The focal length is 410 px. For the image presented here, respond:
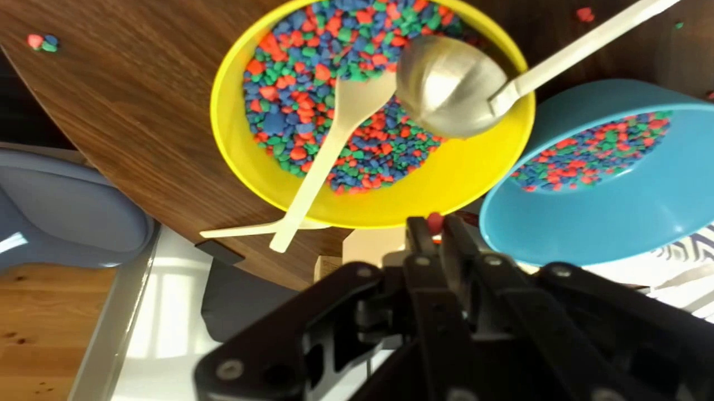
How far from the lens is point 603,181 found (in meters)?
0.36

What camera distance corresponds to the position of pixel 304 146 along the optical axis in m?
0.28

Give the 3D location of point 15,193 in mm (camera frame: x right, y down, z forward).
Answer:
(-994, -26, 1184)

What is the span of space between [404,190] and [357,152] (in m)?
0.05

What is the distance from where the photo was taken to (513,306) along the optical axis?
98 millimetres

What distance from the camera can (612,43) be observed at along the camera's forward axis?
0.26 meters

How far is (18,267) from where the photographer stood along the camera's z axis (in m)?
1.48

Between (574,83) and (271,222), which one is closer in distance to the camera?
(574,83)

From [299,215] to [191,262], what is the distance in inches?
60.14

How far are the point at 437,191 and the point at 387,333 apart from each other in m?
0.18

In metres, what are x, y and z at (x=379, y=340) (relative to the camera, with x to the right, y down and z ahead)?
(0.006, 0.042, 0.124)

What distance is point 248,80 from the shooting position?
225 mm

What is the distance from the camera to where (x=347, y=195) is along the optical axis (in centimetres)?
30.6

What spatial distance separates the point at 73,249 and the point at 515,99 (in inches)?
64.01

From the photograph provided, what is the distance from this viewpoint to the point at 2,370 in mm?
1283

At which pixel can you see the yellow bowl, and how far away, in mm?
(462, 172), 281 mm

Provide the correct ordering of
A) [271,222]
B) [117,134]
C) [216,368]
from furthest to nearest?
1. [271,222]
2. [117,134]
3. [216,368]

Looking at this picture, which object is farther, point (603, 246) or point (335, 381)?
point (603, 246)
